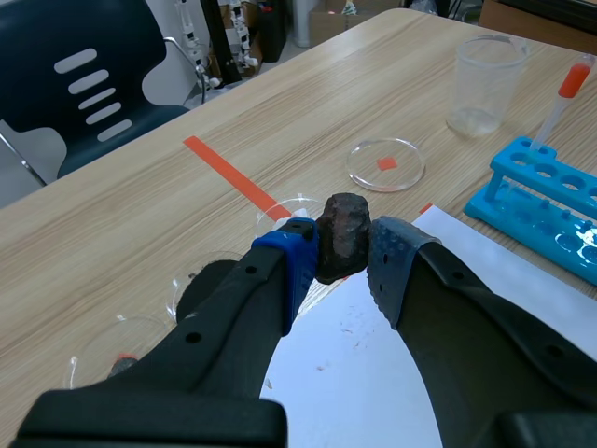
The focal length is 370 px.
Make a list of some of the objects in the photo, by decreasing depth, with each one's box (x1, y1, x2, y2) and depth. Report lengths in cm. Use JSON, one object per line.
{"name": "cardboard box", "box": [209, 34, 263, 77], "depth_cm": 193.9}
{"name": "dark blue chair", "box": [0, 0, 187, 177], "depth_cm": 86.7}
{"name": "cardboard box", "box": [479, 0, 597, 54], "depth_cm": 85.7}
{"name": "clear petri dish", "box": [347, 138, 424, 192], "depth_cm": 43.7}
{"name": "clear petri dish", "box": [255, 195, 325, 238], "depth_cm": 40.5}
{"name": "clear plastic cup", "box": [447, 35, 529, 136], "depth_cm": 38.5}
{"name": "blue test tube rack", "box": [465, 137, 597, 285], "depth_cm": 36.6}
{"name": "clear petri dish", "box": [166, 251, 243, 323], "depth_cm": 36.6}
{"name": "clear petri dish", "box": [64, 315, 168, 388], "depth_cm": 32.7}
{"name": "small gray stone", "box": [108, 357, 137, 378], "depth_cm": 30.6}
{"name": "white paper sheet", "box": [261, 207, 597, 448], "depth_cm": 28.8}
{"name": "dropper with red bulb", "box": [530, 53, 596, 151], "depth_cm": 25.8}

